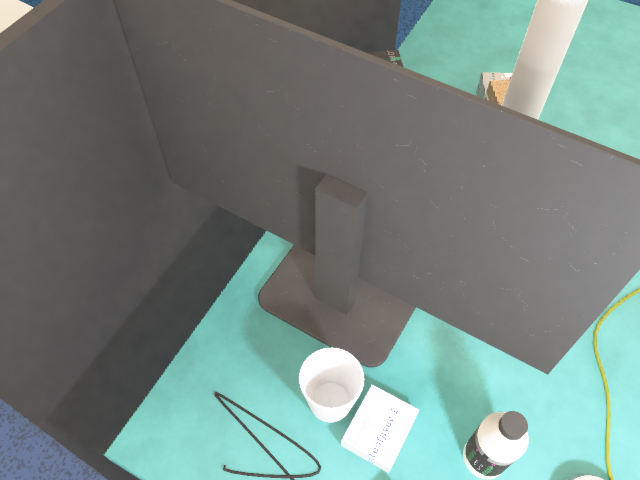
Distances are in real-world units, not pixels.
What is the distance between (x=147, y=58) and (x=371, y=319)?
0.48 metres

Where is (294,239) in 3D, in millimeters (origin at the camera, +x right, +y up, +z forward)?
(-37, 1, 872)

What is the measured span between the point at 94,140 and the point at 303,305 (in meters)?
0.38

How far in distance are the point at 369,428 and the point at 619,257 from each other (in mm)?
393

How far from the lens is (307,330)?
889mm

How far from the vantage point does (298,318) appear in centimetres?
90.0

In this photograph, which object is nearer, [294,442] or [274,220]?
[294,442]

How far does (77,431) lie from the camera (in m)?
1.02

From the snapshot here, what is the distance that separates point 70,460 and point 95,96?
3.456 ft

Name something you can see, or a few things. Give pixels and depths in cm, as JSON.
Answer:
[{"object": "cup", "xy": [331, 383], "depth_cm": 85.0}]

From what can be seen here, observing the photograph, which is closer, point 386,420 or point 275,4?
point 386,420

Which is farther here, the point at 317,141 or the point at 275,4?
the point at 275,4

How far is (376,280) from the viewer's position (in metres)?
0.83

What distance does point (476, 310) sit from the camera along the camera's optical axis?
2.467 feet

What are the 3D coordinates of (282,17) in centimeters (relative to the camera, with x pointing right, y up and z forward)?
(-6.7, 39.9, 107.3)

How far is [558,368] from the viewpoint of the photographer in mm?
868

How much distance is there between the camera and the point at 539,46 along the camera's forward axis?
0.60 meters

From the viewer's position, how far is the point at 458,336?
89.5 cm
